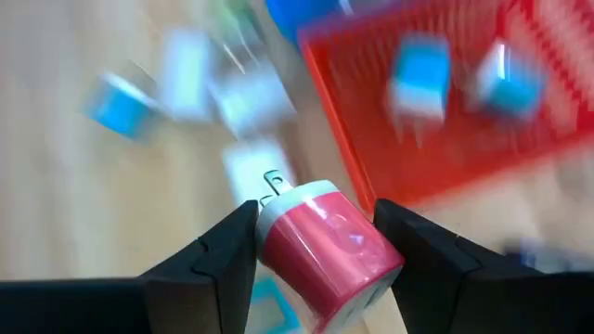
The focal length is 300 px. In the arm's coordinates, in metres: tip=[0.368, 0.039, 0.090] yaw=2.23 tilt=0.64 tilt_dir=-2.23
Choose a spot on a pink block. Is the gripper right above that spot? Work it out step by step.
Pink block: pixel (326, 249)
Spot straight below the gripper: (324, 215)
Error right in the image ≈ 0.003 m
Error up in the image ≈ -0.011 m
Image right, in the arm's axes = (cos(yaw), sin(yaw)) = (cos(2.23), sin(2.23)) = (-0.612, 0.790)
Image up, in the arm's axes = (-sin(yaw), cos(yaw)) = (-0.790, -0.612)
Move = error right * image right + error up * image up = 0.003 * (-0.612, 0.790) + (-0.011) * (-0.790, -0.612) = (0.007, 0.009) m
Goal = tip + move = (0.368, 0.039) + (0.007, 0.009) = (0.375, 0.048) m
Length of the move = sqrt(0.007^2 + 0.009^2) = 0.011 m
Lined up (within 0.02 m)? 0.011 < 0.02, so yes
